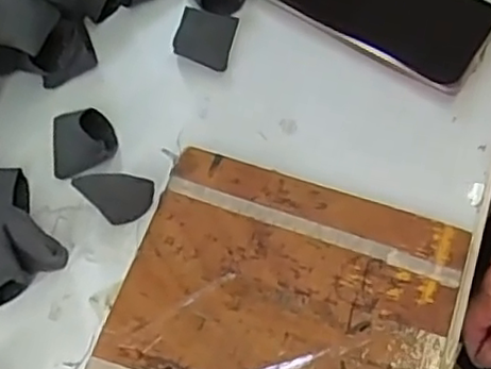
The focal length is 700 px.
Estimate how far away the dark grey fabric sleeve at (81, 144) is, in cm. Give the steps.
Edge pixels: (74, 111), (74, 178)
Physical size ≈ 4.0 cm
Size in the image = 178 - 111 = 67 px
Depth = focal length × physical size / size in the image = 700 × 4.0 / 67 = 41.8 cm
